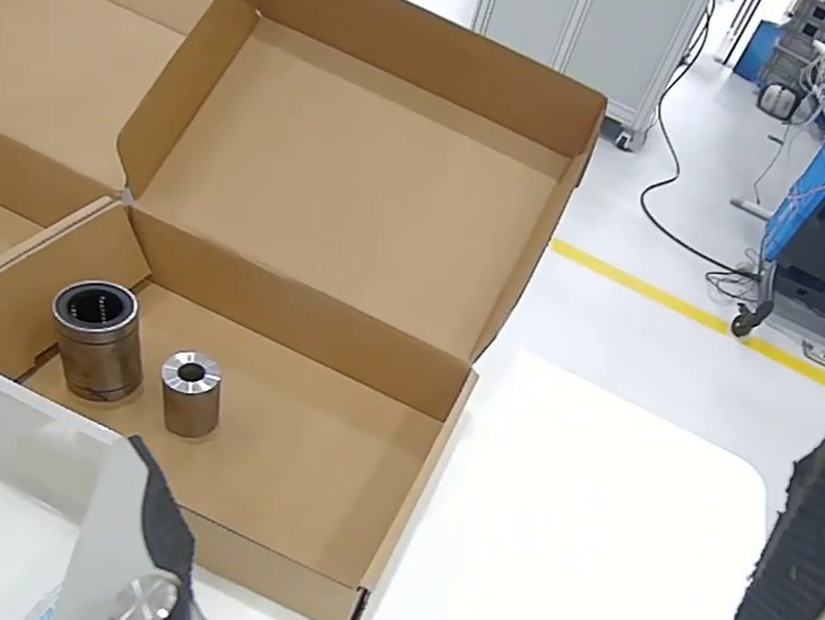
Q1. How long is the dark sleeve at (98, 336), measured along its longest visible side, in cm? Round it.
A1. Approx. 8 centimeters.

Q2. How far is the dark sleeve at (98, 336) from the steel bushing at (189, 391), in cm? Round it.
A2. Approx. 7 centimeters.

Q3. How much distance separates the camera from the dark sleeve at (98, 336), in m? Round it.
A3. Approx. 0.40 meters.

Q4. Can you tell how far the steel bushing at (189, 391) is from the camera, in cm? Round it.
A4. Approx. 41 centimeters.

